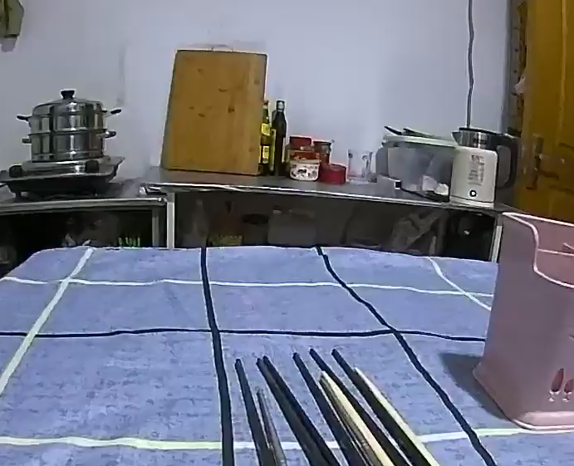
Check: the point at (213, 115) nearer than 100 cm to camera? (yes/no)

No.

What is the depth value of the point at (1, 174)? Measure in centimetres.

About 127.0 cm.

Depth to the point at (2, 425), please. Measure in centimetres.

About 26.8 cm.

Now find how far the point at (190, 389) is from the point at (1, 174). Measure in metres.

About 1.212 m.

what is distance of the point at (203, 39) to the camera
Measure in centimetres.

About 171.3 cm.

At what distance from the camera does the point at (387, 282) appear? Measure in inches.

About 25.4 in.

